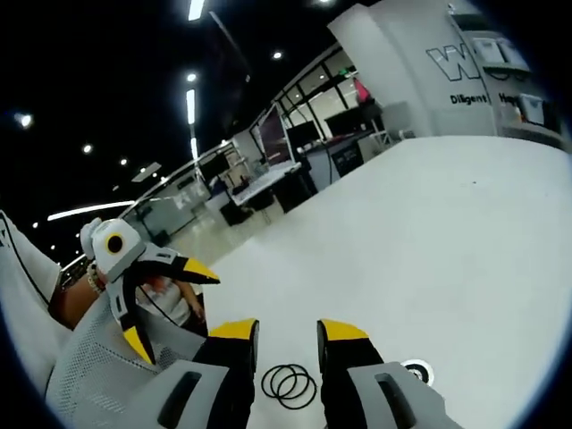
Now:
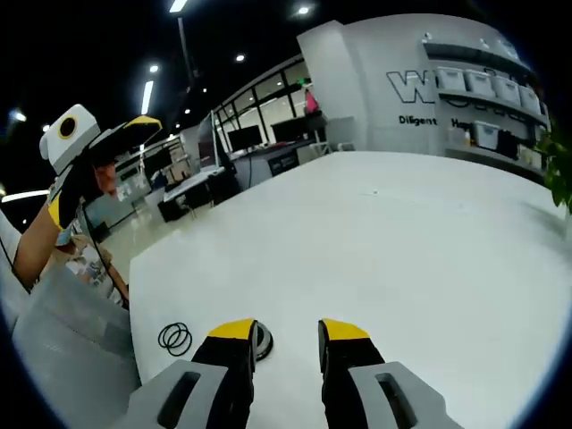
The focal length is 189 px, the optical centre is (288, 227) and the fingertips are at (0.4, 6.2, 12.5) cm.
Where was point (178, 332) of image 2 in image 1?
[292, 376]
